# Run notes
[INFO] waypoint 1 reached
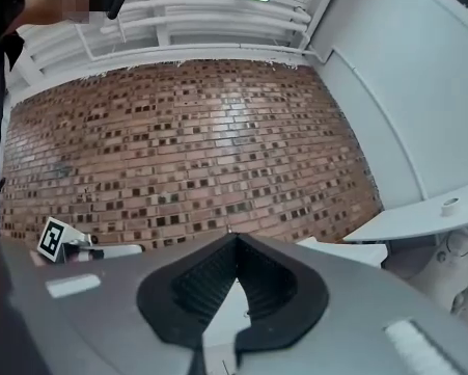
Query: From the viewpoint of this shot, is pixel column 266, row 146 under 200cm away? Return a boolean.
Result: true
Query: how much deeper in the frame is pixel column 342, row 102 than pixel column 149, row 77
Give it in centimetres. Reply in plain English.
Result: 19.9cm.
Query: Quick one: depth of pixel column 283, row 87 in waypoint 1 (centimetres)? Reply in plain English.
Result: I'd say 121.1cm.
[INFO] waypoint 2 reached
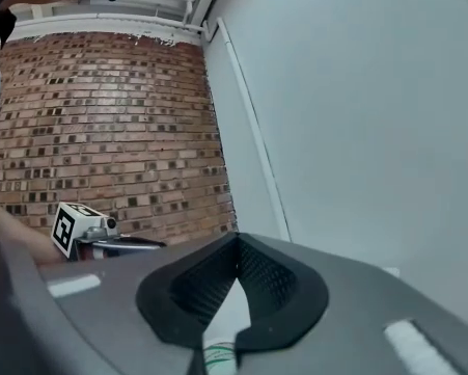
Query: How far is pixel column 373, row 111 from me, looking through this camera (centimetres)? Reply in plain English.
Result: Approximately 28.9cm.
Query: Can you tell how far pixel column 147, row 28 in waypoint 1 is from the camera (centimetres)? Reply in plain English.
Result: It's roughly 98.3cm from the lens.
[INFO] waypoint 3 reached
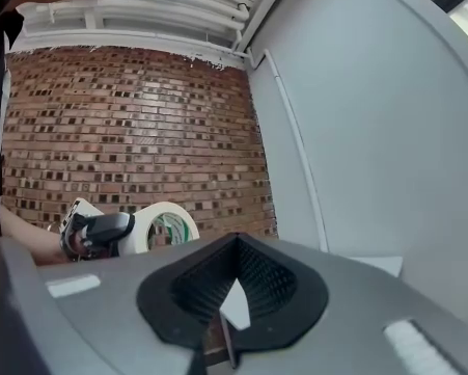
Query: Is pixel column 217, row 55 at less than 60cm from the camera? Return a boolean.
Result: false
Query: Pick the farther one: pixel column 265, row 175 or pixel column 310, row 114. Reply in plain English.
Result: Pixel column 265, row 175, I'd say.
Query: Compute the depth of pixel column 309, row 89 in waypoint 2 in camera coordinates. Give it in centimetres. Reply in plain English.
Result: Close to 43.0cm.
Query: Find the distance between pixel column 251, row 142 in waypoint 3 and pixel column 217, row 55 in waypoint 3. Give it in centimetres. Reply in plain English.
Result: approx 103.9cm
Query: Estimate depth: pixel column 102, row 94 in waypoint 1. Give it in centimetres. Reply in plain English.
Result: 92.9cm.
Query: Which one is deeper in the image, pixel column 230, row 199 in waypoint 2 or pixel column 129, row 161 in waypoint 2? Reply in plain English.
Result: Pixel column 230, row 199 in waypoint 2 is the more distant one.
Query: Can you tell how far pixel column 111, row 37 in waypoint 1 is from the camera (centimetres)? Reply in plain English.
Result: It's 93.0cm away.
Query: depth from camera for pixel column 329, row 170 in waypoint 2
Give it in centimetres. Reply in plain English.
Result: Pixel column 329, row 170 in waypoint 2 sits about 44.2cm away.
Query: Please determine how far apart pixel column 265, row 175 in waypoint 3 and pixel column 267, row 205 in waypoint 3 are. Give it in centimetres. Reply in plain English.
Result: approx 23.5cm
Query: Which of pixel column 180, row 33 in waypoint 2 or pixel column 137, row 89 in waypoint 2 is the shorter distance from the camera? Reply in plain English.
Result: Pretty sure it's pixel column 137, row 89 in waypoint 2.
